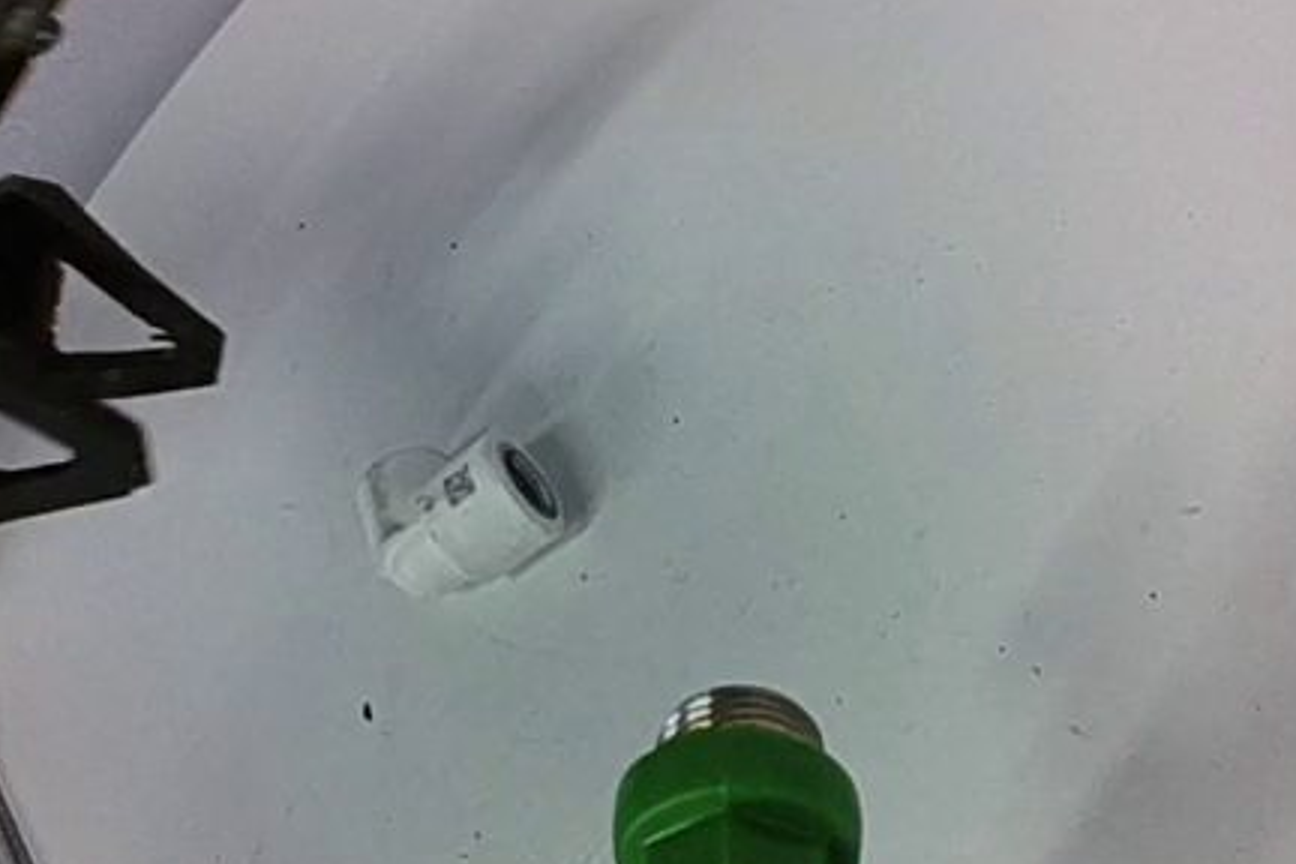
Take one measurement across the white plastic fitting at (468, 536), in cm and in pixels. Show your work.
Actual size ≈ 3.8 cm
Edge pixels: (449, 457), (480, 582)
Size in the image = √((480 - 449)² + (582 - 457)²) = 129 px
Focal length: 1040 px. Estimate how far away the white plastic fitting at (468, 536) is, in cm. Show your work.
Depth = focal length · actual size / size in the image = 1040 · 3.8 / 129 = 30.6 cm
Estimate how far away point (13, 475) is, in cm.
19.4
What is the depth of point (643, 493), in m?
0.308
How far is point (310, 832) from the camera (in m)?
0.322
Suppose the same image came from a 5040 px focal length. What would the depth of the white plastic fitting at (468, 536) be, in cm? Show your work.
Depth = focal length · actual size / size in the image = 5040 · 3.8 / 129 = 148.5 cm
